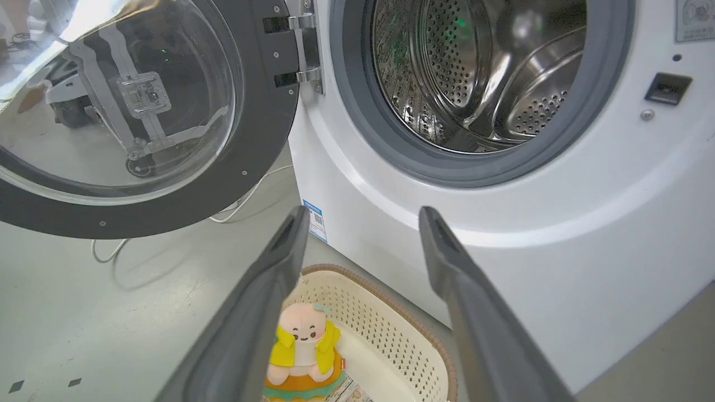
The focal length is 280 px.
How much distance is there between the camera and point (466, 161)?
358mm

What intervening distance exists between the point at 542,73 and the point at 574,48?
65 millimetres

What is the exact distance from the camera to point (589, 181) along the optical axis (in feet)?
0.850

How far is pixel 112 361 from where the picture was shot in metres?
0.515

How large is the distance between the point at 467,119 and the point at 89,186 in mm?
744

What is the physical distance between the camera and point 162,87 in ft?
1.183

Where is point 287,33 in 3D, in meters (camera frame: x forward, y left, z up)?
(0.382, 0.095, 0.232)

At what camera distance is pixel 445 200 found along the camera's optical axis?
0.389 metres

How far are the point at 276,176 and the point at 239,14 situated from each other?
0.720 meters

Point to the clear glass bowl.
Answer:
(111, 95)

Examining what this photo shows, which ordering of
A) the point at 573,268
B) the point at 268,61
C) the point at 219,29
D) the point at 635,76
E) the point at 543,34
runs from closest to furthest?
the point at 635,76
the point at 573,268
the point at 219,29
the point at 268,61
the point at 543,34

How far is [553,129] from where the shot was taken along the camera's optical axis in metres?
0.260

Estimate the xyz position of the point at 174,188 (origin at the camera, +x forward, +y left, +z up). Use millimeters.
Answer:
(405, 271, 14)

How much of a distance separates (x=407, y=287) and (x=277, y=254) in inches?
19.13

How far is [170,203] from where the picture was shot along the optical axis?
1.358ft

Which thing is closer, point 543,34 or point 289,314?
point 289,314

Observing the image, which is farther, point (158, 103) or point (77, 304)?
point (77, 304)

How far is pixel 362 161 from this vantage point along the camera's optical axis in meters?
0.472
